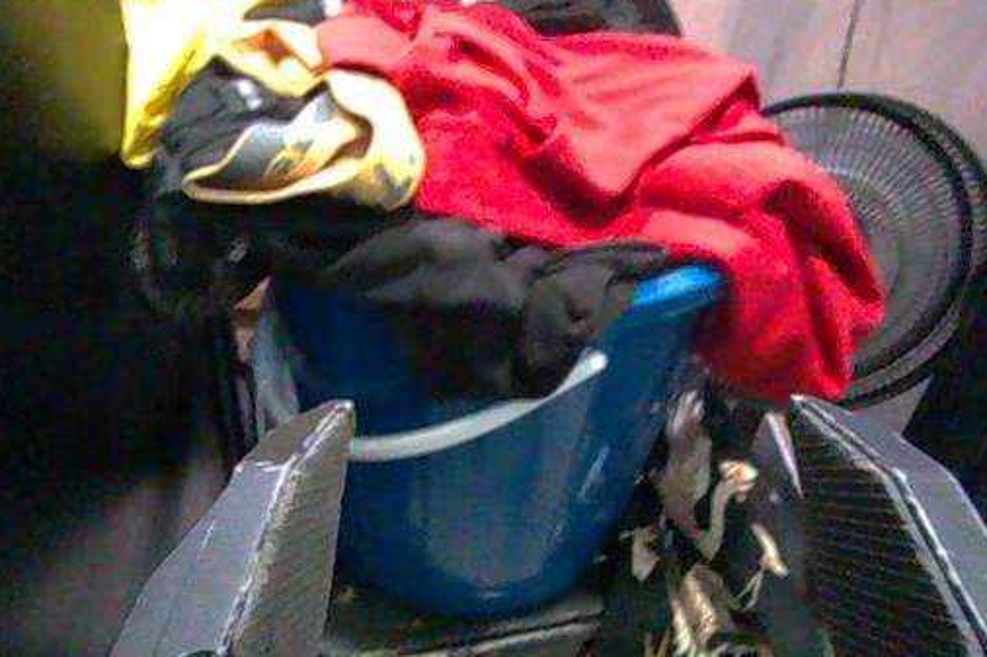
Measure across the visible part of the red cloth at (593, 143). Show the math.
Actual size ≈ 34.5 cm
Endpoints: (347, 5), (882, 305)
Apparent size = sqrt((882 - 347)^2 + (305 - 5)^2) = 613 px
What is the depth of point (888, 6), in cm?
99.3
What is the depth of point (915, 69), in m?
0.932
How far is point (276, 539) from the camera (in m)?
0.078
